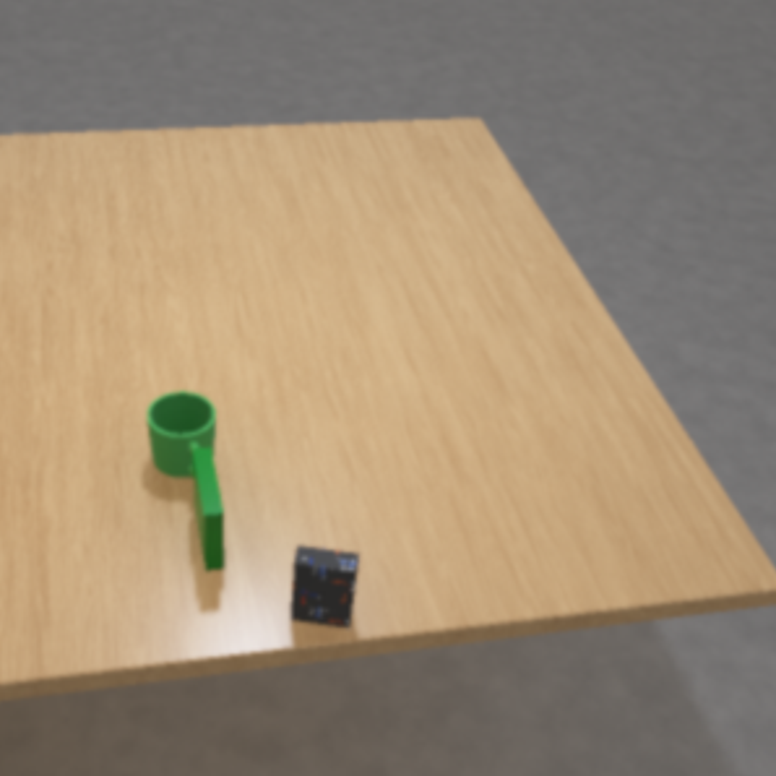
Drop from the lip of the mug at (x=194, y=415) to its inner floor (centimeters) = 6.0
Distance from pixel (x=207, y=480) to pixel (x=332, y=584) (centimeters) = 17.2
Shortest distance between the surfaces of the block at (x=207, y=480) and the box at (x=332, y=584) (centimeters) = 8.3
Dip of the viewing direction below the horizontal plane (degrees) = 39
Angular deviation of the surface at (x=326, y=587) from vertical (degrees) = 0
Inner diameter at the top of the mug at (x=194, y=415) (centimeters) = 6.9
